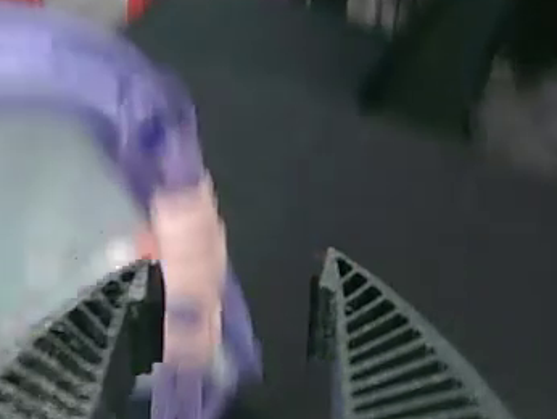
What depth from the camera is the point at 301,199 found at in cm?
39.2

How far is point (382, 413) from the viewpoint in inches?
3.73

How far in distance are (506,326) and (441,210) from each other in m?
0.07

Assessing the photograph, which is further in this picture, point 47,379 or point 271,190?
point 271,190

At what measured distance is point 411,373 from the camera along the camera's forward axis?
0.331ft

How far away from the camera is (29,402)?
9.4 cm

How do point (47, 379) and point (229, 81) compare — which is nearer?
point (47, 379)

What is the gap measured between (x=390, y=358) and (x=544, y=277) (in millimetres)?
288

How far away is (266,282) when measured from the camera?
1.167ft

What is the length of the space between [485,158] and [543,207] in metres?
0.04

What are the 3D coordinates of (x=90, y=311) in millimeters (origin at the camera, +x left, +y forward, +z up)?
(29, 114, -16)

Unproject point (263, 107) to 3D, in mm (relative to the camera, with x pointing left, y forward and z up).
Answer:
(9, 441, 63)

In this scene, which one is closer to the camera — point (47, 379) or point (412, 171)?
point (47, 379)

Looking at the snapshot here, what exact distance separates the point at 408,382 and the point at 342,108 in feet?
1.16

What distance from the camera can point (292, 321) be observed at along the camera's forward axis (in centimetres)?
34.3

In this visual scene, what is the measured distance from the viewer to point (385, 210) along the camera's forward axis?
39.0cm

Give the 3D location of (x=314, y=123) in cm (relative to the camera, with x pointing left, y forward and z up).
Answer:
(-2.2, 43.2, 5.2)

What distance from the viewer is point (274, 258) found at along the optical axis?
1.200 ft

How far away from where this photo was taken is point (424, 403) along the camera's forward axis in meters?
0.10

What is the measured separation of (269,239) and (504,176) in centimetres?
14.0
